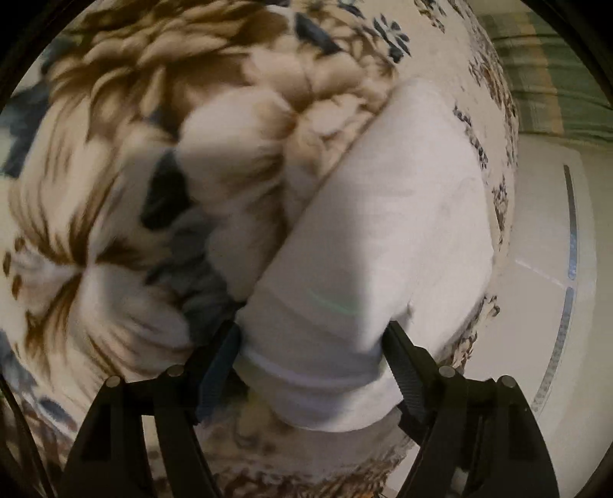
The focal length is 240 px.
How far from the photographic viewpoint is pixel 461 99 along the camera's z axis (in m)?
0.25

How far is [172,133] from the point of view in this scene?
0.290 feet

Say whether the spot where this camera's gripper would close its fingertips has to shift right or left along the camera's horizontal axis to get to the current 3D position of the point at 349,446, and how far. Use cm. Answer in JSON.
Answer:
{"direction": "right", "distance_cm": 5.6}

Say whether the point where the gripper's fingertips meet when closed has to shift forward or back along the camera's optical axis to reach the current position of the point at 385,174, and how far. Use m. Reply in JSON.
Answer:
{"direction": "back", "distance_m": 0.031}

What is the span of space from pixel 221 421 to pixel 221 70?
219 millimetres

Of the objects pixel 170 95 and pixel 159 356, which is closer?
pixel 170 95

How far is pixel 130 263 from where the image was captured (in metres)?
0.09

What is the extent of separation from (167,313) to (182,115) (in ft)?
0.33

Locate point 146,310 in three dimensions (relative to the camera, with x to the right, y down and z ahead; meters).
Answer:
(-0.084, 0.026, 0.100)

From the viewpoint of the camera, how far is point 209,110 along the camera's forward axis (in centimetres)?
9.1

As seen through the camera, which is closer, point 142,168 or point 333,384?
point 142,168

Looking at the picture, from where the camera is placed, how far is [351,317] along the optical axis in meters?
0.10

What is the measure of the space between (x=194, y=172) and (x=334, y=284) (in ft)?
0.27

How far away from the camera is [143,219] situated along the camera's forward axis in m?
0.09

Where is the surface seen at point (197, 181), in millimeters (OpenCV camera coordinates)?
(-53, -38, 100)

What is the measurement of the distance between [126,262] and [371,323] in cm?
12.1

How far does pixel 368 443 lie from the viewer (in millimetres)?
273

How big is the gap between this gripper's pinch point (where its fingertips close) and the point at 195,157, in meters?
0.10

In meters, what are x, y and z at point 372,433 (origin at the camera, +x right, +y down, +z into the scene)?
(0.095, 0.255, 0.271)

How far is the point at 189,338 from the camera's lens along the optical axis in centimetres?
11.6

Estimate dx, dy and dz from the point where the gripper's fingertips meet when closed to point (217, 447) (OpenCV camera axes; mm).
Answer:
(-71, 113, 2)

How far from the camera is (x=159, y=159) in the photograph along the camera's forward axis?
8.8 centimetres

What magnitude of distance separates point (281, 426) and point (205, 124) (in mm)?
221

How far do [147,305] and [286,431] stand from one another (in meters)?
0.16
